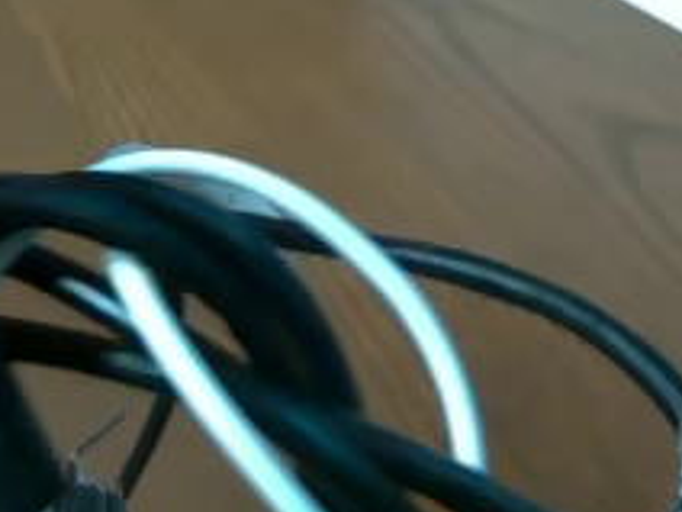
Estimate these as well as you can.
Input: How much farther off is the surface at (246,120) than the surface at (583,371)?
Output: 7.1 in
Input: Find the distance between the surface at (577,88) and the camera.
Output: 23.8 in
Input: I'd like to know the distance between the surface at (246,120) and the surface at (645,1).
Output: 10.7 in
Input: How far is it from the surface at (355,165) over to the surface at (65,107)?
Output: 7.9 in
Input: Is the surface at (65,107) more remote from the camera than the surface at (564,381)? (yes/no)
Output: yes
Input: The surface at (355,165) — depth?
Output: 22.5 in
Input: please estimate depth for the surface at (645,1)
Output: 26.1 in
